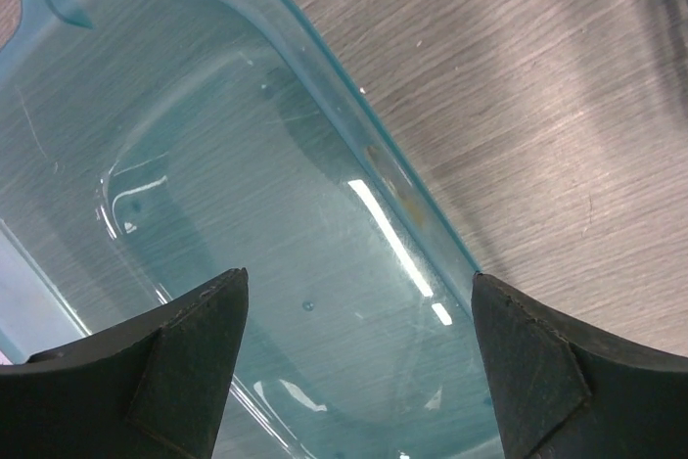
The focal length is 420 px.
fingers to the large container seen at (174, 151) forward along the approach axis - 12.2 centimeters.
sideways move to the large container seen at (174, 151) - Left 11.6 centimeters.
